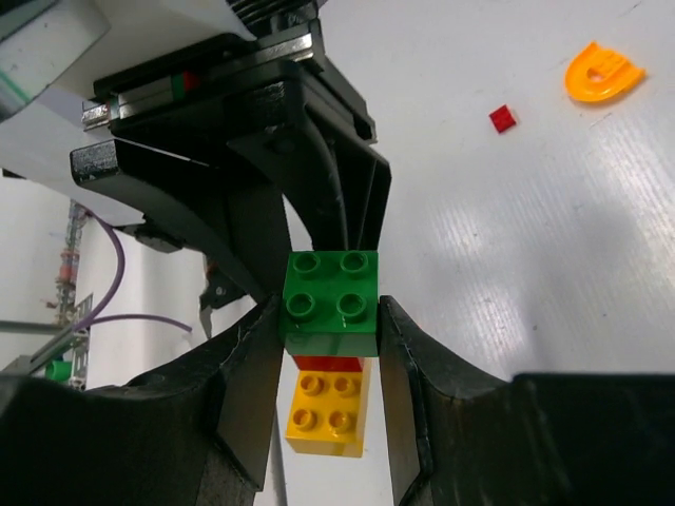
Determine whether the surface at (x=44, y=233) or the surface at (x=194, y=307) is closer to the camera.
the surface at (x=194, y=307)
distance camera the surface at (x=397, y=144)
16.7 in
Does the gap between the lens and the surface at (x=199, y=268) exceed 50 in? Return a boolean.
false
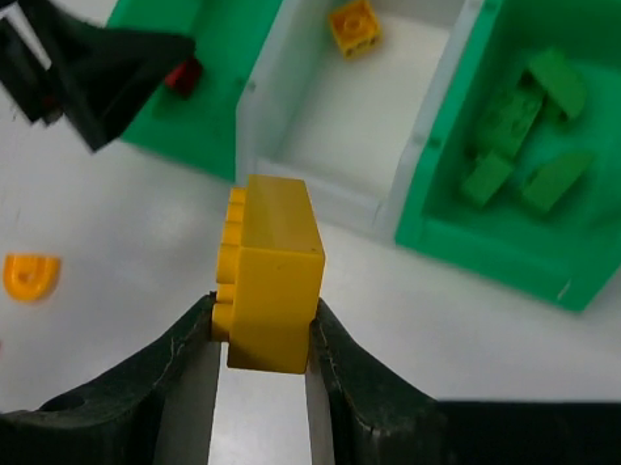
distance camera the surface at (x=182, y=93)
16.4 in
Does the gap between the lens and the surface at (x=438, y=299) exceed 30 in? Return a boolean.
false
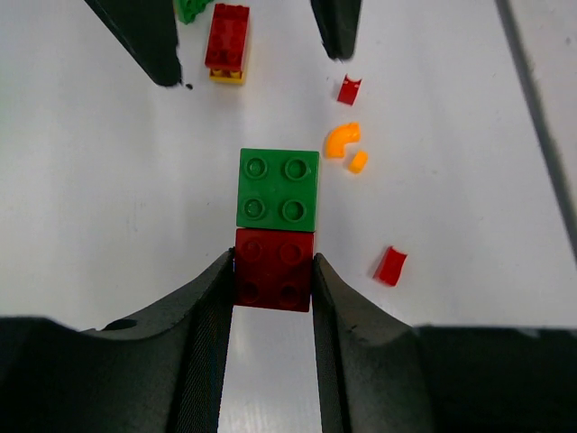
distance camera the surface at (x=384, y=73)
13.8 in
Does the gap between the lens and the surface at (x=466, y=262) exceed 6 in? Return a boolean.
true
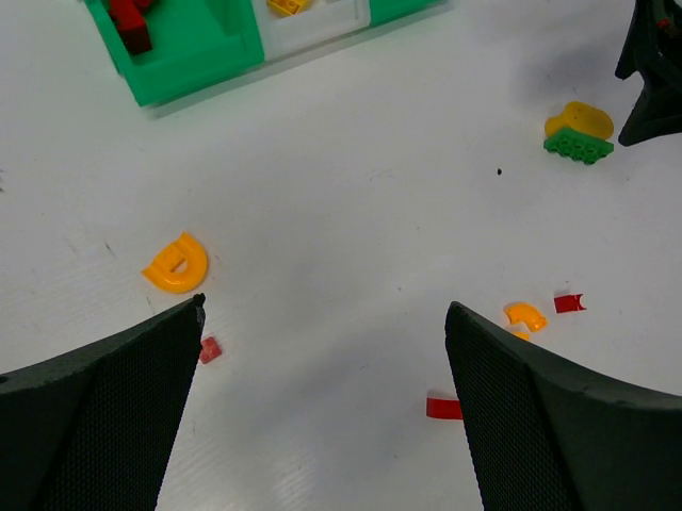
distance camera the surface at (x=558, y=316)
16.4 in
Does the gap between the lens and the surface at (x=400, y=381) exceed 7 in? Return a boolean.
true
